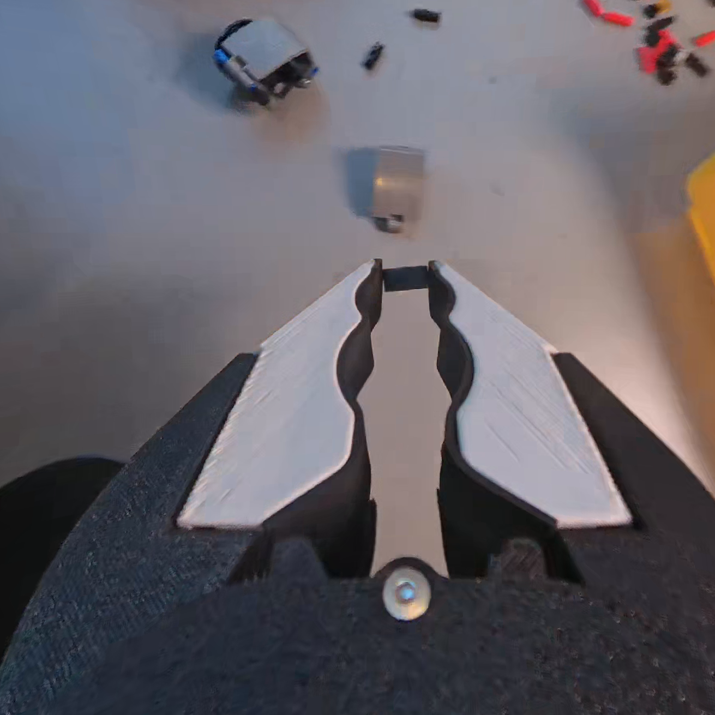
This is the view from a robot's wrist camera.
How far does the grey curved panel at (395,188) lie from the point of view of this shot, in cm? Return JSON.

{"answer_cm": 20.6}

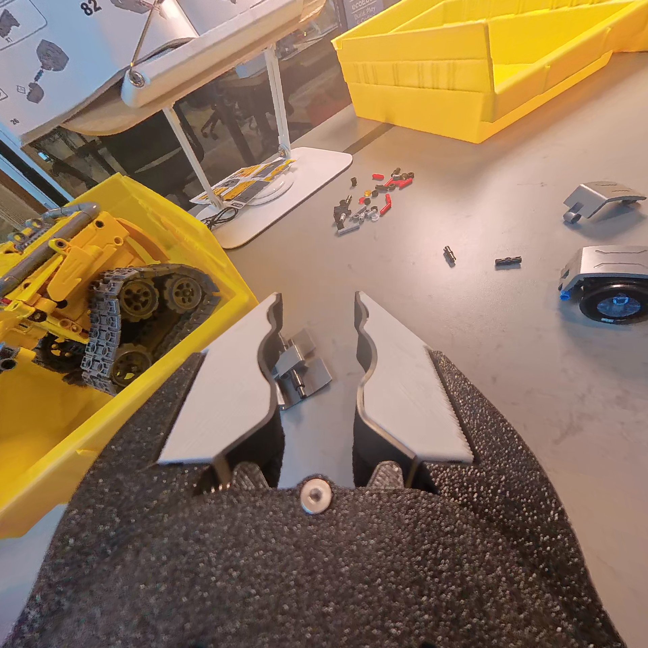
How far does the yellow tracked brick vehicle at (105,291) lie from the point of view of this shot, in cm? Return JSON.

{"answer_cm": 20.1}

